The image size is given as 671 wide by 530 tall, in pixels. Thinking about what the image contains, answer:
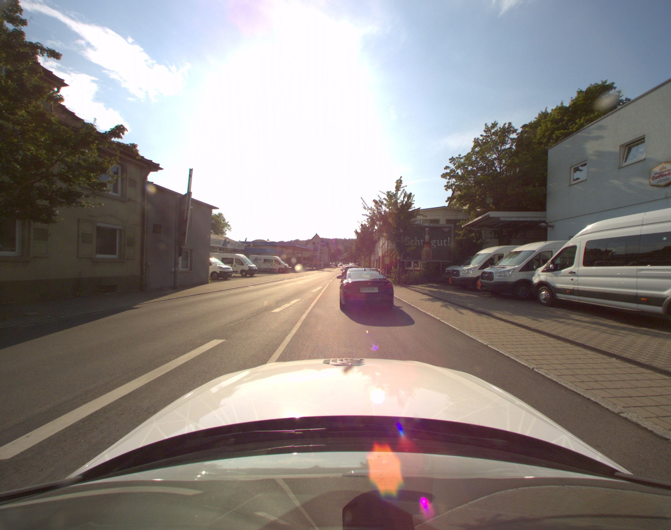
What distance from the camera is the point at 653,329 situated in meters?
5.67

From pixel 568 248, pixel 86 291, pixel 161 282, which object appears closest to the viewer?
pixel 568 248

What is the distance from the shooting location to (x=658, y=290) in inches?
217

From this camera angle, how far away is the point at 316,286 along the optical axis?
56.4ft

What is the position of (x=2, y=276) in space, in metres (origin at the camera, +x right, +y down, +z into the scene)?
(-11.10, 0.43, 8.25)

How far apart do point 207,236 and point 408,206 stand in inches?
558

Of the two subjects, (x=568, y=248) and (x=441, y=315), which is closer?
(x=441, y=315)

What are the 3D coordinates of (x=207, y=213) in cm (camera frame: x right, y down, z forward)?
(-946, -352, 1784)

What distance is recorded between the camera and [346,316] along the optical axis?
735 centimetres

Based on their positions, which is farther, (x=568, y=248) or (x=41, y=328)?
(x=568, y=248)

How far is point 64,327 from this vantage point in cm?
618

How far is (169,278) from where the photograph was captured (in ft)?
48.5

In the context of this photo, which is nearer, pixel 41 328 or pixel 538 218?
pixel 41 328

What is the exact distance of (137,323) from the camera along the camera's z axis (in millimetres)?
6635

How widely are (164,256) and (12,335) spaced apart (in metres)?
9.61

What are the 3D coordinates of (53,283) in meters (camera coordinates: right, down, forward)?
(-10.83, 0.74, 9.48)

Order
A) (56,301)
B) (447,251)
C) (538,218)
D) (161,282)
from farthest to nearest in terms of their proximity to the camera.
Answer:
(447,251)
(538,218)
(161,282)
(56,301)

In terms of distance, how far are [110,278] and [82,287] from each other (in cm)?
115

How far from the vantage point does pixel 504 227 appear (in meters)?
18.4

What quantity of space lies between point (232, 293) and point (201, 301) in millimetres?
3082

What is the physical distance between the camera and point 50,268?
9.44m

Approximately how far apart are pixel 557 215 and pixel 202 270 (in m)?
22.6

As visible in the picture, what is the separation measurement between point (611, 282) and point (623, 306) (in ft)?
2.03
